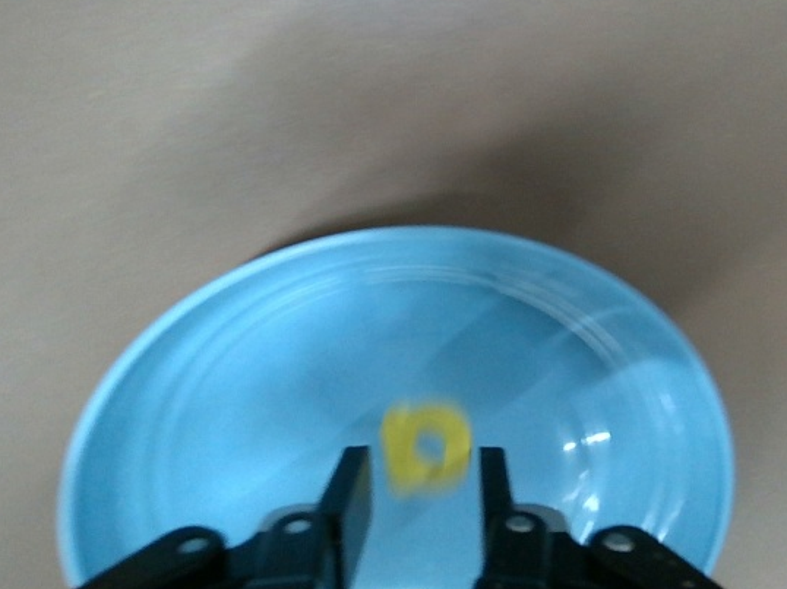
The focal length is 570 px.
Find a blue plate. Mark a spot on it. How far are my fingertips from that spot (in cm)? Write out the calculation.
Where the fingertips would meet: pixel (422, 479), depth ≈ 16.4 cm
Blue plate: pixel (221, 423), depth ≈ 16.9 cm
Forward = object depth - fingertip depth = 16.9 - 16.4 = 0.5 cm
Right of the fingertips ≈ -6.1 cm
Down from the fingertips ≈ -1.5 cm
Straight-line distance = √(forward² + right² + down²) = √(0.5² + (-6.1)² + (-1.5)²) = 6.3 cm
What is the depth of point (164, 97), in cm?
15.0
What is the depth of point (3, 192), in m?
0.153
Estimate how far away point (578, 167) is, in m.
0.167
